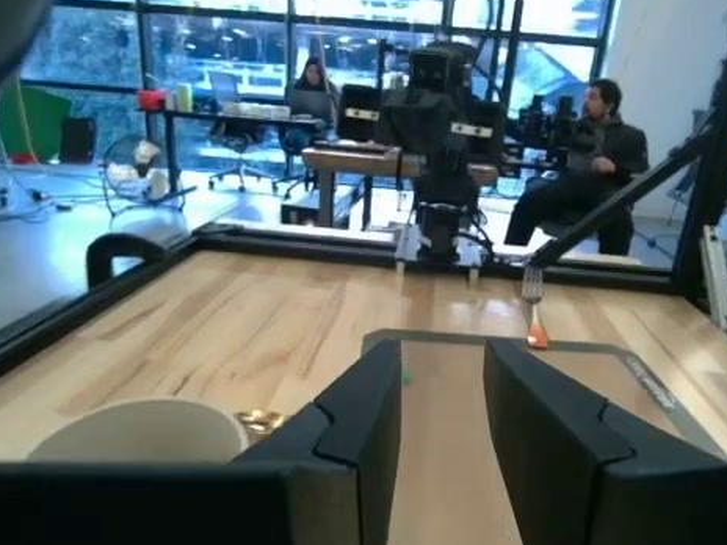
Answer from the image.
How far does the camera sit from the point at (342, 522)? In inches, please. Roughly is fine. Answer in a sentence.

The point at (342, 522) has a depth from the camera of 2 inches.

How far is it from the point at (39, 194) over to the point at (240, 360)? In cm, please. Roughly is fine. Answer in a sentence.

The estimated distance from the point at (240, 360) to the point at (39, 194) is 465 centimeters.

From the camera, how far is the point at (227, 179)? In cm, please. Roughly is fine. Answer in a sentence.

The distance between the lens and the point at (227, 179) is 477 centimeters.

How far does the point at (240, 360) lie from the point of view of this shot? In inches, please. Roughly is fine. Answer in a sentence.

Relative to the camera, the point at (240, 360) sits at a depth of 19 inches.

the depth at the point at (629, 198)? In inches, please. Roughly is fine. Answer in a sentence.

The point at (629, 198) appears at a camera distance of 27 inches.

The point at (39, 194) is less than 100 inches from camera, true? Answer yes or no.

No.

